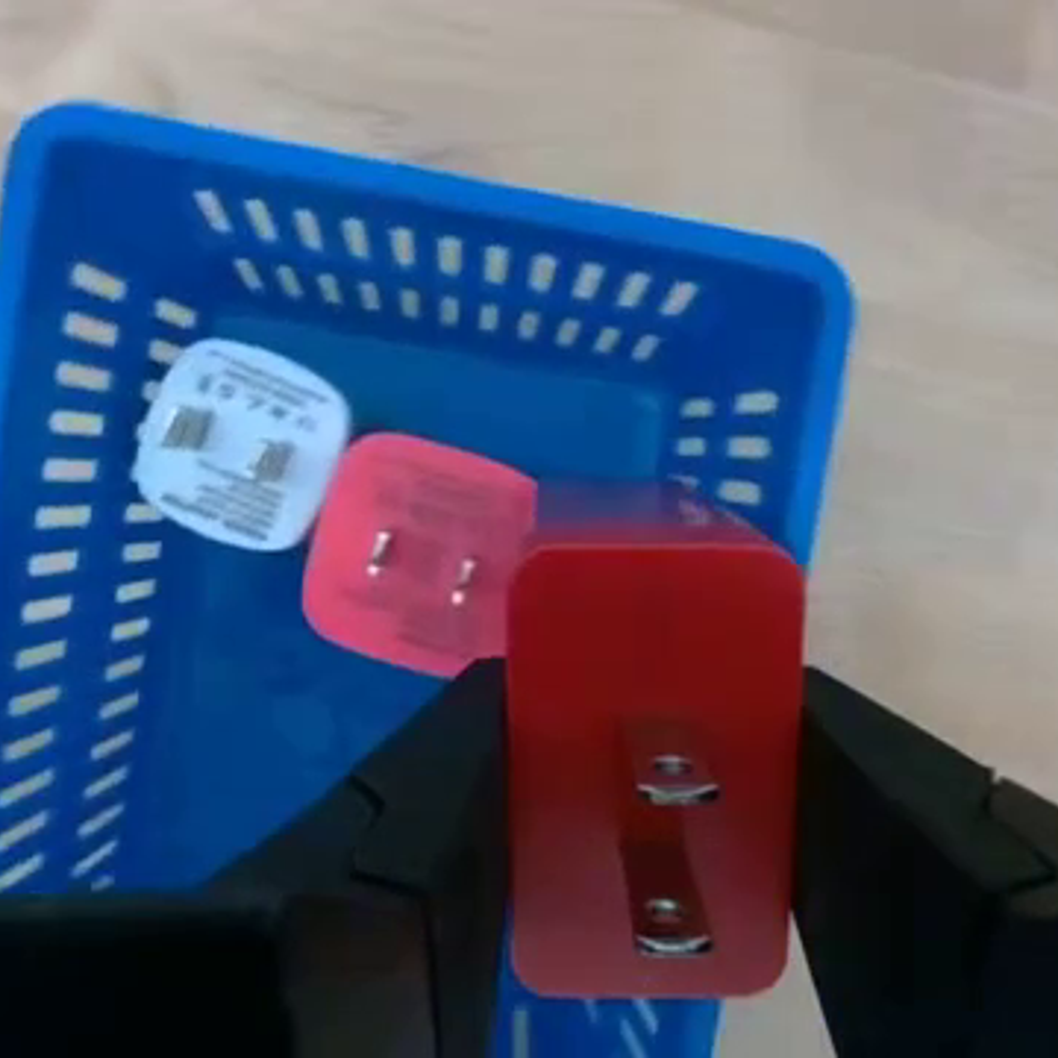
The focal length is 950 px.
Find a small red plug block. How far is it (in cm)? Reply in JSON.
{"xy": [424, 524], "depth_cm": 14.2}
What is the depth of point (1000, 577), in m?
0.197
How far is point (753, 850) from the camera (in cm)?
8.8
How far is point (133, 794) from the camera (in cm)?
17.9
